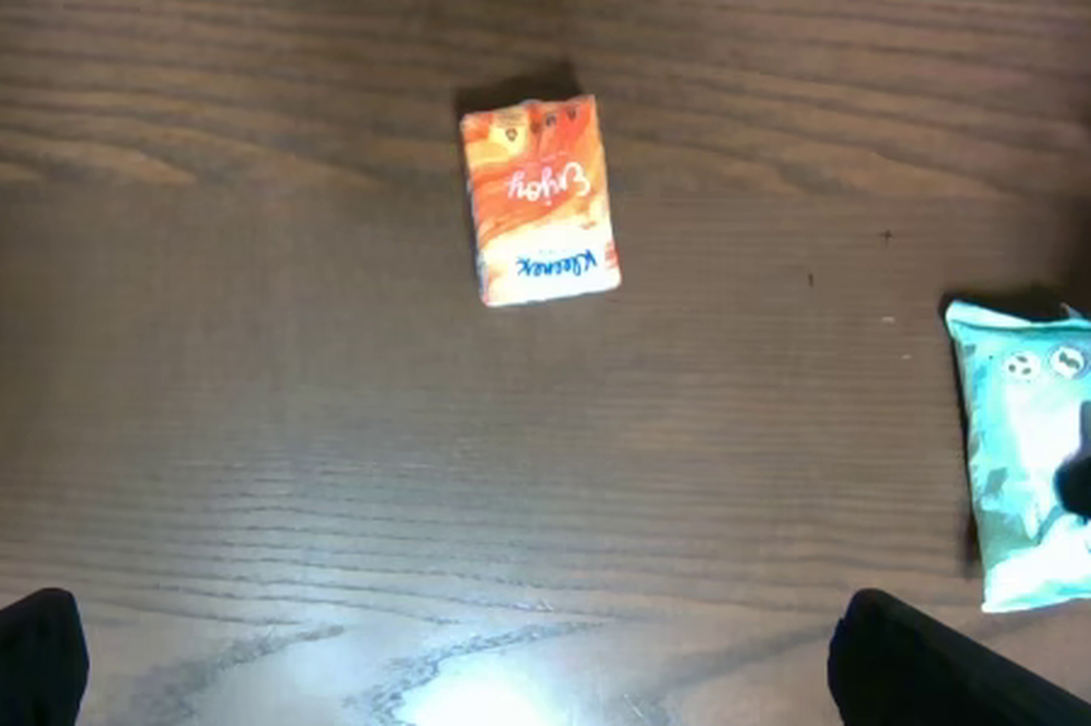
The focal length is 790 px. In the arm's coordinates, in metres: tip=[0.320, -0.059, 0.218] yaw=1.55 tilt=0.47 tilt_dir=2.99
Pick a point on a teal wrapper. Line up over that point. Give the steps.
Teal wrapper: at (1055, 376)
Going straight down, the gripper lands at: (415, 443)
Offset right in the image ~ 0.245 m
Offset up in the image ~ 0.032 m
Image right, in the arm's axes = (cos(yaw), sin(yaw)) = (cos(1.55), sin(1.55)) = (0.021, 1.000)
Image up, in the arm's axes = (-sin(yaw), cos(yaw)) = (-1.000, 0.021)
Move = offset right * image right + offset up * image up = 0.245 * (0.021, 1.000) + 0.032 * (-1.000, 0.021) = (-0.027, 0.246) m
New position = tip + move = (0.320, -0.059) + (-0.027, 0.246) = (0.293, 0.187) m
Distance to move = sqrt((-0.027)**2 + 0.246**2) = 0.247 m
Lined up before moving (within 0.02 m)? 0.247 >= 0.02, so no
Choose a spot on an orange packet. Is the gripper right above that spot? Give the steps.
Orange packet: at (533, 141)
Going straight down, the gripper lands at: (415, 443)
Offset right in the image ~ 0.042 m
Offset up in the image ~ 0.117 m
Image right, in the arm's axes = (cos(yaw), sin(yaw)) = (cos(1.55), sin(1.55)) = (0.021, 1.000)
Image up, in the arm's axes = (-sin(yaw), cos(yaw)) = (-1.000, 0.021)
Move = offset right * image right + offset up * image up = 0.042 * (0.021, 1.000) + 0.117 * (-1.000, 0.021) = (-0.116, 0.044) m
New position = tip + move = (0.320, -0.059) + (-0.116, 0.044) = (0.204, -0.015) m
Distance to move = sqrt((-0.116)**2 + 0.044**2) = 0.124 m
Lined up (within 0.02 m)? 0.124 >= 0.02, so no
